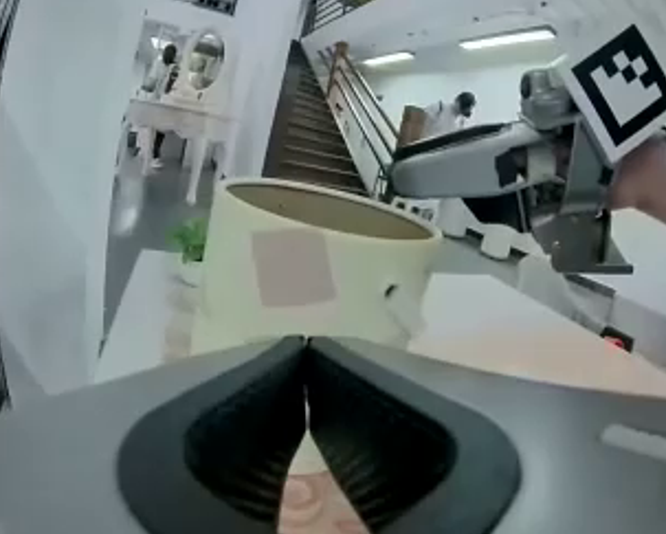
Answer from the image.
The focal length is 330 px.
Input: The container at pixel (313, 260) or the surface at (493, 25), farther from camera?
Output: The surface at (493, 25) sits farther back.
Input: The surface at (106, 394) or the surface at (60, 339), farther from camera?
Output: The surface at (60, 339) sits farther back.
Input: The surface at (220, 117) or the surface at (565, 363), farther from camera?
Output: The surface at (220, 117) sits farther back.
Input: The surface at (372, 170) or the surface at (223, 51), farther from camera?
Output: The surface at (372, 170) sits farther back.
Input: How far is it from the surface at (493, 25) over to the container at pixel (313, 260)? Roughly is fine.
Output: About 14 ft apart.
